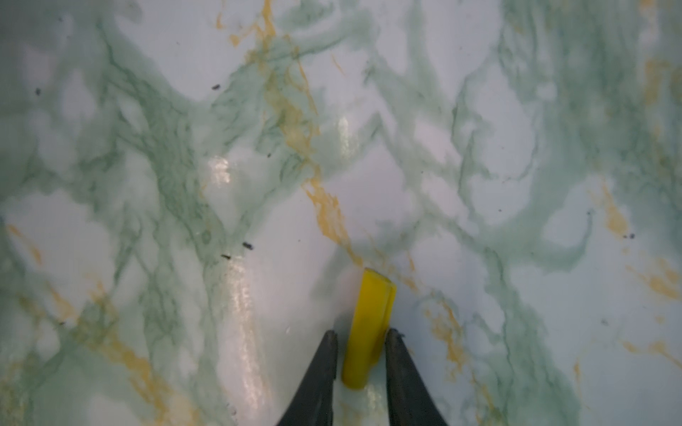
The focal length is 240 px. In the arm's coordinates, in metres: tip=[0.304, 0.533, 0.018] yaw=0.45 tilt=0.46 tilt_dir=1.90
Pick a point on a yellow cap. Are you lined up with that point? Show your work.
Yellow cap: pixel (373, 308)
Going straight down, the gripper lands at: (355, 343)
Error right in the picture ≈ 0.006 m
Error up in the picture ≈ 0.015 m
Picture right, in the arm's axes = (cos(yaw), sin(yaw)) = (cos(0.45), sin(0.45)) = (0.900, 0.435)
Picture up, in the arm's axes = (-sin(yaw), cos(yaw)) = (-0.435, 0.900)
Move = error right × picture right + error up × picture up = 0.006 × (0.900, 0.435) + 0.015 × (-0.435, 0.900) = (-0.001, 0.016) m
Goal = tip + move = (0.304, 0.533) + (-0.001, 0.016) = (0.303, 0.549) m
Distance to move = √((-0.001)² + 0.016²) = 0.016 m
Lined up (within 0.02 m)? 0.016 < 0.02, so yes
